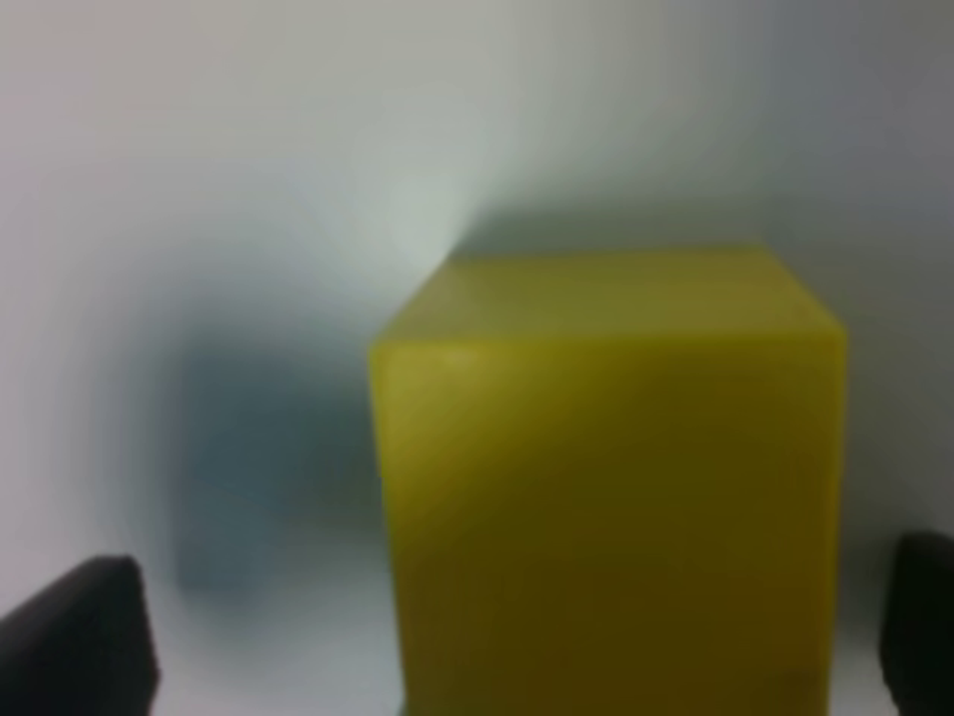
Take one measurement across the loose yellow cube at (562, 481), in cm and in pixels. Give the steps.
Physical span ≈ 4.6 cm
Endpoints: (383, 481), (839, 481)
Apparent span = 839 - 383 = 456 px
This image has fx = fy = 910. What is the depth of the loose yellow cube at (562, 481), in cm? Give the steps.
Distance from the camera = focal length · physical span / apparent span = 910 · 4.6 / 456 = 9.2 cm
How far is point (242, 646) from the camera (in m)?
0.14
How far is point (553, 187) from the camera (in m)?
0.12
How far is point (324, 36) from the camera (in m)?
0.12
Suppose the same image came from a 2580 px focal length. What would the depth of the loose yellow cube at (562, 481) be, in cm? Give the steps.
Distance from the camera = focal length · physical span / apparent span = 2580 · 4.6 / 456 = 26.0 cm
